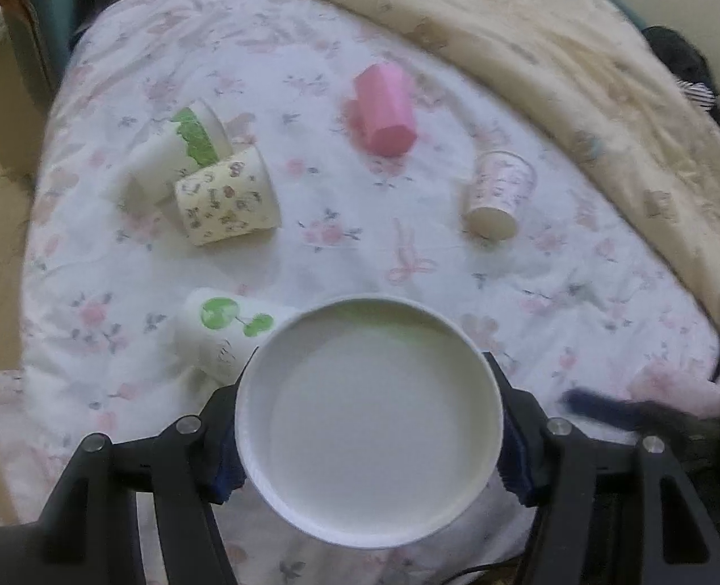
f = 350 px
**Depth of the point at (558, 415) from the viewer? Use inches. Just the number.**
10.7

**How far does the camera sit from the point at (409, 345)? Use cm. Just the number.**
7.5

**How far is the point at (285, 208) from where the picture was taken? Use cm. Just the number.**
29.9

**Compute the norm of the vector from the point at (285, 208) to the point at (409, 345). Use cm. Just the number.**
25.2

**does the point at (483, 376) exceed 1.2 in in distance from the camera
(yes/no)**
Yes.

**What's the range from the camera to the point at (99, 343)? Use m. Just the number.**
0.210

